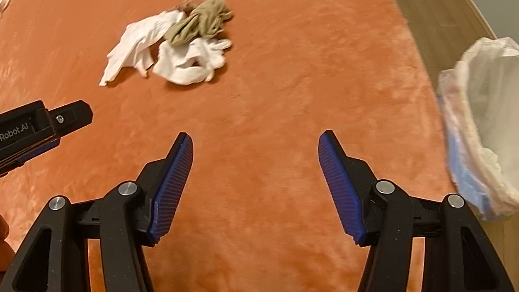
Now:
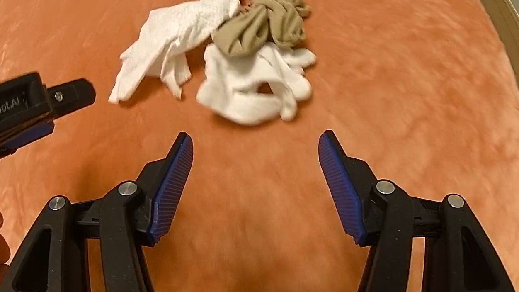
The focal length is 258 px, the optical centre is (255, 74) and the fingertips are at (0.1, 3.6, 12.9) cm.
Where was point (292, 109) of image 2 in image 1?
[211, 74]
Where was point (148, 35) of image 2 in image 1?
[125, 39]
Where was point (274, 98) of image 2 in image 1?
[200, 68]
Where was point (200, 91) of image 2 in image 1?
[155, 67]
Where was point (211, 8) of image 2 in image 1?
[164, 18]
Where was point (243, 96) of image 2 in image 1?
[181, 69]
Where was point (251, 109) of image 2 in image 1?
[186, 75]
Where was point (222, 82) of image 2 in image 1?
[169, 61]
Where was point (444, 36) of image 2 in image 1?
[335, 20]
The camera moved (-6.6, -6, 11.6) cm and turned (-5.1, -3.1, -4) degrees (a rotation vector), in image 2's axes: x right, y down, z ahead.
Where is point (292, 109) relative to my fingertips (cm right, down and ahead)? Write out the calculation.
Same point in image 1: (211, 74)
Lens distortion: small
With the camera's turn undone = (211, 74) rotated by (5.1, 3.1, 4) degrees = (226, 48)
Parallax in x = 226 − 292 = -66 px
Pixels from centre = 226 − 255 = -29 px
Depth = (focal length × move right − pixels from centre × move ahead) ÷ parallax = (258 × (-6.6) − (-29) × 11.6) ÷ (-66) = (-1702.8 − (-336.4)) ÷ (-66) = -1366.4 ÷ (-66) = 20.7 cm
Right of the camera = (x − centre x) × depth ÷ focal length = (292 − 255) × 20.7 ÷ 258 = 3.0 cm
Down from the camera = (y − centre y) × depth ÷ focal length = (109 − 74) × 20.7 ÷ 258 = 2.8 cm
From the fingertips = (right, down, depth) − fingertips = (3.0, 2.8, 20.7) − (0.1, 3.6, 12.9) = (2.9, -0.8, 7.8) cm
Between the fingers? no
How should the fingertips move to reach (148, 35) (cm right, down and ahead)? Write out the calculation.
Same point in image 1: (125, 39)
Lens distortion: too large to triangulate
Estimated depth ≈ 24.7 cm
Right of the camera ≈ -11.1 cm
Down from the camera ≈ -4.0 cm
From the fingertips = (right, down, depth) − fingertips = (-11.1, -4.0, 24.7) − (0.1, 3.6, 12.9) = (-11.2, -7.6, 11.8) cm
Between the fingers? no
